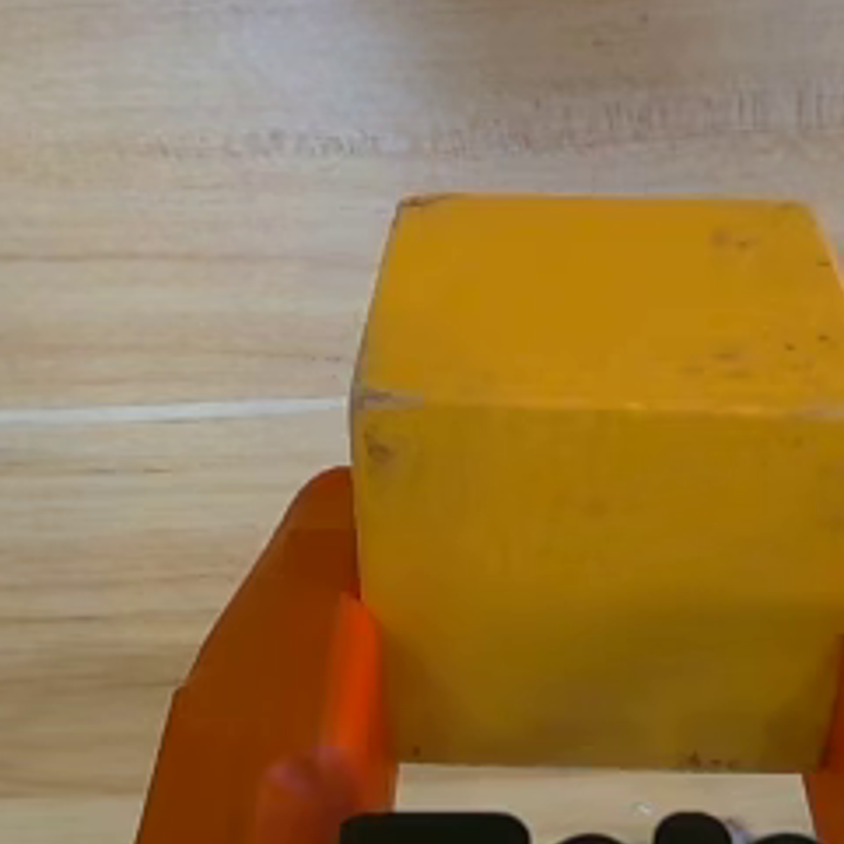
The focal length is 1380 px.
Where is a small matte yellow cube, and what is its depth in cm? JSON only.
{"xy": [618, 411], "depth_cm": 10.8}
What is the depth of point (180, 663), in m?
0.26
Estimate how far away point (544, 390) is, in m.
0.11
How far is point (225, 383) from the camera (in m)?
0.23
